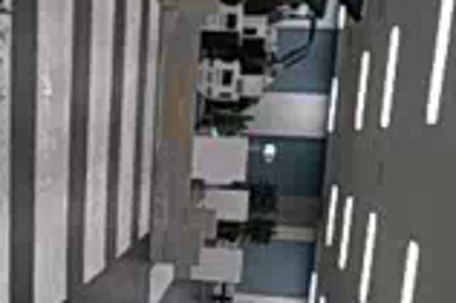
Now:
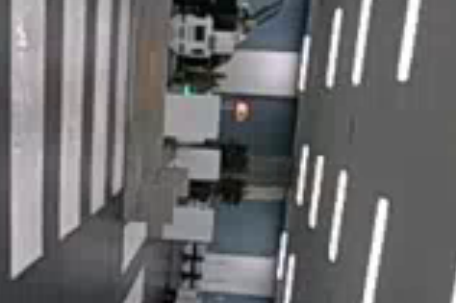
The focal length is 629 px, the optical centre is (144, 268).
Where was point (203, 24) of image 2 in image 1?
[231, 68]
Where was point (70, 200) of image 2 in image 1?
[95, 244]
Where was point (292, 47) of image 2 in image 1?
[321, 89]
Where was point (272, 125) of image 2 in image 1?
[301, 166]
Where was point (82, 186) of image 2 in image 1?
[107, 230]
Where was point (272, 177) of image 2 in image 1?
[302, 217]
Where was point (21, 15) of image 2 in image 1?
[47, 66]
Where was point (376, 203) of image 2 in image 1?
[407, 246]
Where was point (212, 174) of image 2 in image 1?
[240, 215]
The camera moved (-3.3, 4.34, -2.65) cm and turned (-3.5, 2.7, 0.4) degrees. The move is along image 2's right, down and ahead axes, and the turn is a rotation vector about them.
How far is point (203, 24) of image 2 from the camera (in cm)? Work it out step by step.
Match in image 1: (231, 68)
Lens distortion: small
With the camera's turn undone = (231, 68) rotated by (3.5, -2.7, -0.4) degrees = (201, 25)
Disparity in x = 201 - 203 = -2 px, too small to triangulate
Estimated depth: about 871.5 cm
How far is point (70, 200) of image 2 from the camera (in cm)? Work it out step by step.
Match in image 1: (95, 244)
Lens distortion: small
With the camera's turn undone = (95, 244) rotated by (3.5, -2.7, -0.4) degrees = (64, 206)
Disparity in x = 64 - 70 = -6 px, too small to triangulate
Estimated depth: about 439.9 cm
